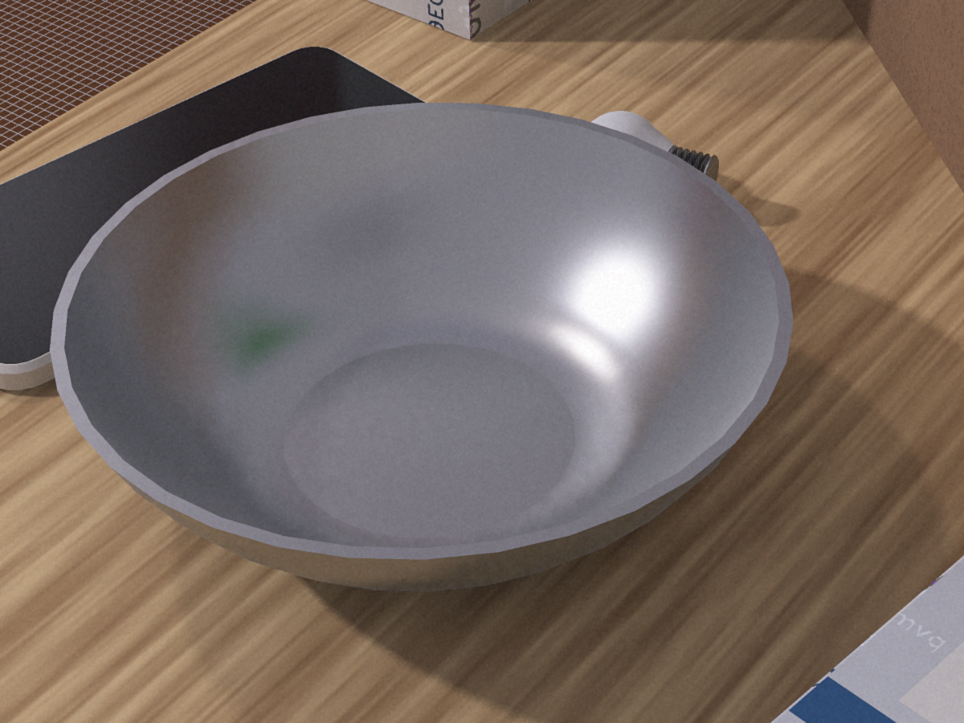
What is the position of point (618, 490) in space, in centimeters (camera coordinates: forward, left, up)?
(40.8, -3.0, -2.8)

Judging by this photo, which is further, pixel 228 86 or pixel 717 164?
pixel 228 86

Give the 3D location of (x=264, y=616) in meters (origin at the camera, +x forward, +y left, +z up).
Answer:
(0.394, 0.046, -0.054)

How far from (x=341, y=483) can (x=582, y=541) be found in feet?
0.269

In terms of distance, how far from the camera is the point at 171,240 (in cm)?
44.2

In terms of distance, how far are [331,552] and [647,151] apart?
0.149 m

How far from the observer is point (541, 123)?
1.511 feet

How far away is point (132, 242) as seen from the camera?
0.433m

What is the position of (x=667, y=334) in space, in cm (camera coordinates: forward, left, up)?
(43.6, -4.3, 0.6)

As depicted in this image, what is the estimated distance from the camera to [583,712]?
1.220 ft

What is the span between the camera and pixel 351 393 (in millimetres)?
443

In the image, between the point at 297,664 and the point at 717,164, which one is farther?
the point at 717,164

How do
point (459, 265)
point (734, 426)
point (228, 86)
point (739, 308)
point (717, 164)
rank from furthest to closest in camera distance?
point (228, 86), point (717, 164), point (459, 265), point (739, 308), point (734, 426)

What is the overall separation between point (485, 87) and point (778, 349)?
0.195 metres

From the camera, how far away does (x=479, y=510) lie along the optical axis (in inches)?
16.19

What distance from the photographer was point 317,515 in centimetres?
41.1

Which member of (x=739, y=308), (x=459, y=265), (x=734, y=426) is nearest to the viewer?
(x=734, y=426)

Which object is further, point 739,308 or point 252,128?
point 252,128

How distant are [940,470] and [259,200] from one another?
174mm

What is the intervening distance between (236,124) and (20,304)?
0.306 ft

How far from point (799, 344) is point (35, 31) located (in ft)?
5.714

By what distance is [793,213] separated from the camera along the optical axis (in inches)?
19.79

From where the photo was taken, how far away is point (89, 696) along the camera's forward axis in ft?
1.240
